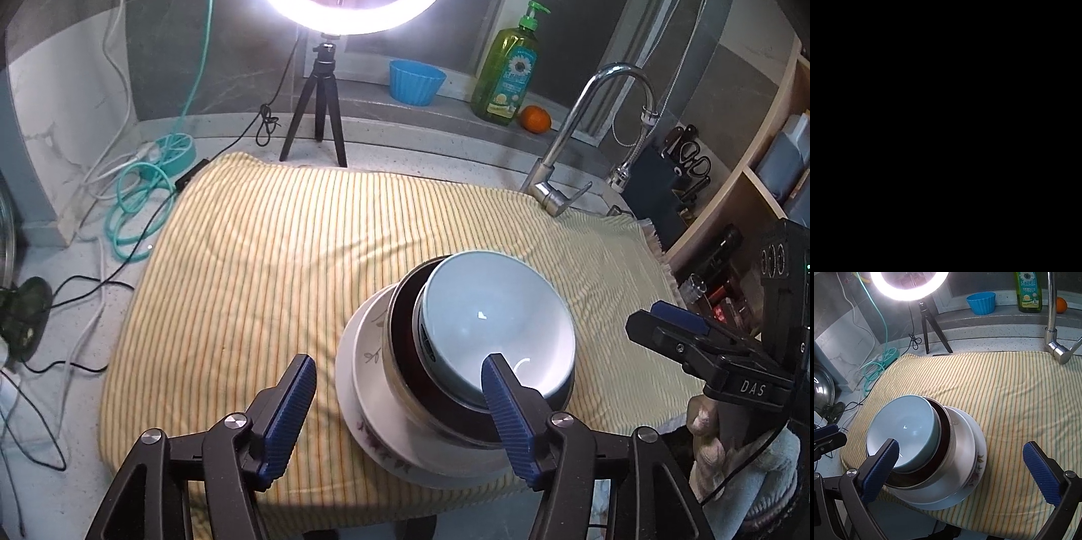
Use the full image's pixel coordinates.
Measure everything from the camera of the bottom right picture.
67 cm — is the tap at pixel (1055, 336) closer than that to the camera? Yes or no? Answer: yes
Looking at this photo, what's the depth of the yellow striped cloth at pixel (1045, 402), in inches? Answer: Estimated at 10.1 in.
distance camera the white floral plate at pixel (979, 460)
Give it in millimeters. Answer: Looks like 225 mm.
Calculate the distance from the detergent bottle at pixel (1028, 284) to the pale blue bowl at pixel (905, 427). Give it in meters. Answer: 0.508 m or so.
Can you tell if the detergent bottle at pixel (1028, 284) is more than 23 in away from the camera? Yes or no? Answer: no
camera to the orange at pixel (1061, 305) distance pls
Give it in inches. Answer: 12.2 in.
